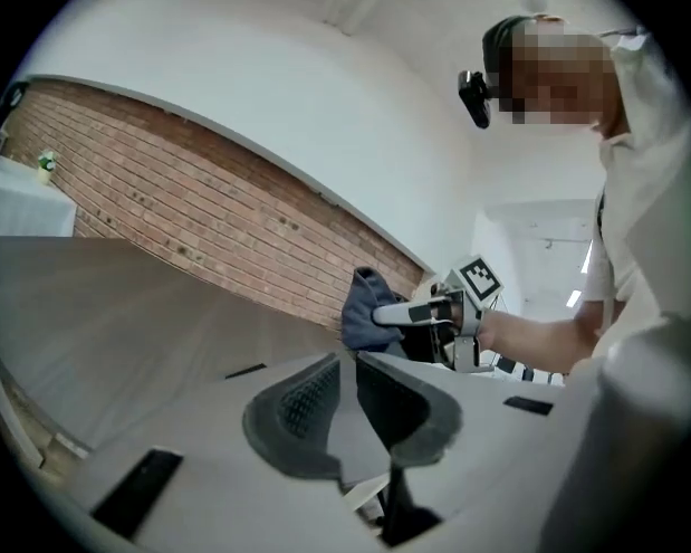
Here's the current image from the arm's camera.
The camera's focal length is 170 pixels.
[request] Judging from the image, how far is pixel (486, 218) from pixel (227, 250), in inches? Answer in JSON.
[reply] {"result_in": 74.5}
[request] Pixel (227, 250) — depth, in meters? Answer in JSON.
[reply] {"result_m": 0.709}
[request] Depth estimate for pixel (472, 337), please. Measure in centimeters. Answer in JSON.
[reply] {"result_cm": 18.5}
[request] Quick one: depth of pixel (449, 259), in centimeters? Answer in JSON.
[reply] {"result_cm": 118.5}
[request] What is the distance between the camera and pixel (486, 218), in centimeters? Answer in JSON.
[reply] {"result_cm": 117.1}
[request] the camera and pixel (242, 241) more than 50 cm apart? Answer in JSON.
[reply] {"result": true}
